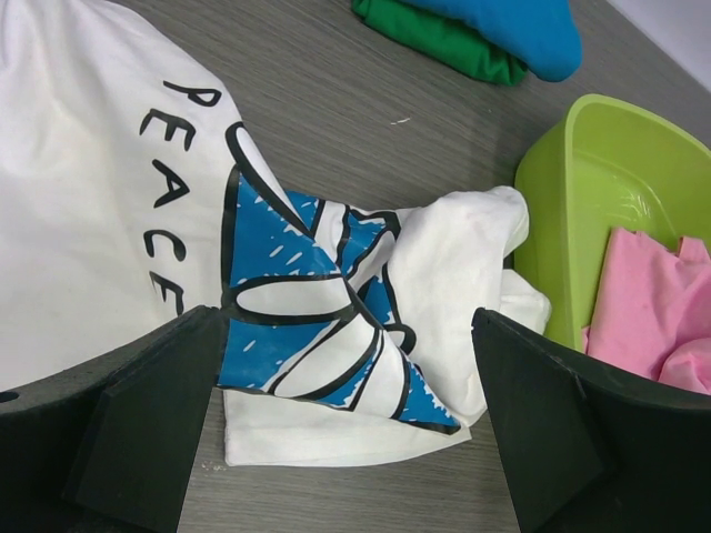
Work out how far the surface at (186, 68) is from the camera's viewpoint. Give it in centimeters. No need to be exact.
Approx. 23cm.
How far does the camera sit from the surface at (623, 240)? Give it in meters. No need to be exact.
Approx. 0.47m.
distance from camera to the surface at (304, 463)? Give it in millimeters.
Approx. 286mm.
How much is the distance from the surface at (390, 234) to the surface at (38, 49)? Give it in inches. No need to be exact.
Approx. 9in.
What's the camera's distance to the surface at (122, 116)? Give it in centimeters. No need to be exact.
Approx. 21cm.
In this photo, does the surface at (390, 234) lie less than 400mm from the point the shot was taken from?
Yep.
